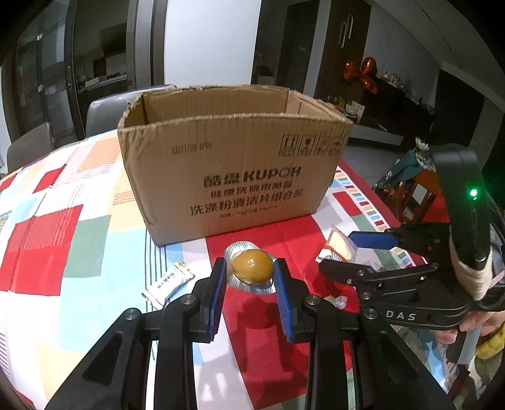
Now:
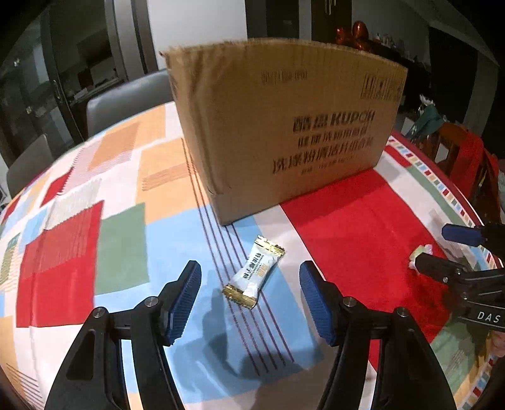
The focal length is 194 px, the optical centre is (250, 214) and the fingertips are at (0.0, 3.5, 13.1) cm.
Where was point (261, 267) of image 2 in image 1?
[172, 283]
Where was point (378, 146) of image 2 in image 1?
[313, 196]
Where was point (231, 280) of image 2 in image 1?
[149, 288]
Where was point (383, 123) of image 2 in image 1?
[316, 175]
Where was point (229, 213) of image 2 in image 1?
[160, 238]
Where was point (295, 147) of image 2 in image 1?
[208, 198]
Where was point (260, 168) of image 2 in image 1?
[180, 211]
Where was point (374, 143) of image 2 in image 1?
[306, 194]
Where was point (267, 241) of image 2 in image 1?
[183, 265]
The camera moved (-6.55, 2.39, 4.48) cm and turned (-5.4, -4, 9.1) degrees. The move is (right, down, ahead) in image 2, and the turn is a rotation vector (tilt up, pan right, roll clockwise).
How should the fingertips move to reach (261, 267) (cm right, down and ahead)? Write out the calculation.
In image 1: (172, 283)
Lens distortion: too large to triangulate
Depth ≈ 14.6 cm
Right of the camera = (x - centre x) · depth / focal length = (261 - 250) · 14.6 / 194 = 0.8 cm
Down from the camera = (y - centre y) · depth / focal length = (267 - 214) · 14.6 / 194 = 4.0 cm
Offset = (right, down, depth) - fingertips = (0.8, 4.0, 14.6) - (0.0, 3.5, 13.1) = (0.8, 0.5, 1.5) cm
Is that point where the fingertips would close? maybe
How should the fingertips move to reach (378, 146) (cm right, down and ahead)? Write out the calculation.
In image 1: (313, 196)
Lens distortion: too large to triangulate
Depth ≈ 19.2 cm
Right of the camera ≈ 15.9 cm
Down from the camera ≈ -8.4 cm
Offset = (right, down, depth) - fingertips = (15.9, -8.4, 19.2) - (0.0, 3.5, 13.1) = (15.9, -11.9, 6.1) cm
Is that point where the fingertips would close? no
